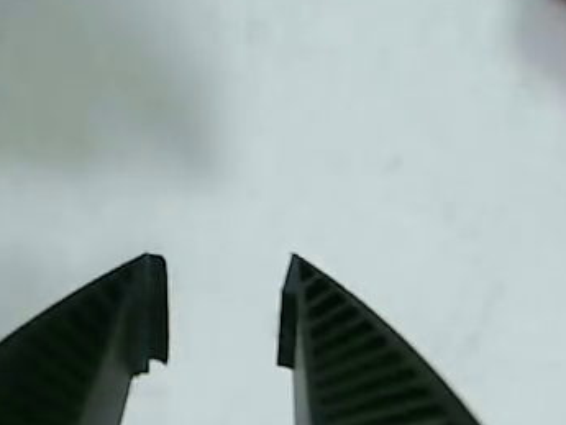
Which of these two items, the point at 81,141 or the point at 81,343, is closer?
the point at 81,343

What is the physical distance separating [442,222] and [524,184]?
0.062 ft

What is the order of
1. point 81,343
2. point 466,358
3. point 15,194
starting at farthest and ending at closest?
point 466,358 → point 15,194 → point 81,343

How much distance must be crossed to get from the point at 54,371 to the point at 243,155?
2.55 inches

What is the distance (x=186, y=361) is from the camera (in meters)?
0.159

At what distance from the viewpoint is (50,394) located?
0.095m

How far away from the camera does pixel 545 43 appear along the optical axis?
0.517 feet

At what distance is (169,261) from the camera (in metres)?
0.153

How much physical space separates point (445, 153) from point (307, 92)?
0.105ft

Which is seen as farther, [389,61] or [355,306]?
[389,61]

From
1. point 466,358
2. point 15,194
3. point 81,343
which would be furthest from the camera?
point 466,358

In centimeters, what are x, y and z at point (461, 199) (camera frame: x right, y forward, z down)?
(3.7, 16.3, -0.3)

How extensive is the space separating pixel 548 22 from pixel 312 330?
3.39 inches

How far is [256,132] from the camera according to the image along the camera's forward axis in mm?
150

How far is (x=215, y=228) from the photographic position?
0.502 ft

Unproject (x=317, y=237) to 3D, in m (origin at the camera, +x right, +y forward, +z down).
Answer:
(0.007, 0.158, 0.005)

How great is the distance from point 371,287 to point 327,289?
0.139 ft

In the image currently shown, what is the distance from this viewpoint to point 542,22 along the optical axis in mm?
156

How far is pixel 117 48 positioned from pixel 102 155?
2.1cm

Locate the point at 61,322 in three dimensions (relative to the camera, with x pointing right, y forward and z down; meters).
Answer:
(-0.033, 0.110, 0.017)

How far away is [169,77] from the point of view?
0.143m

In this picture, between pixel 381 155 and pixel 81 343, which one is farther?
pixel 381 155

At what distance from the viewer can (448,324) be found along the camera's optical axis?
17.0cm
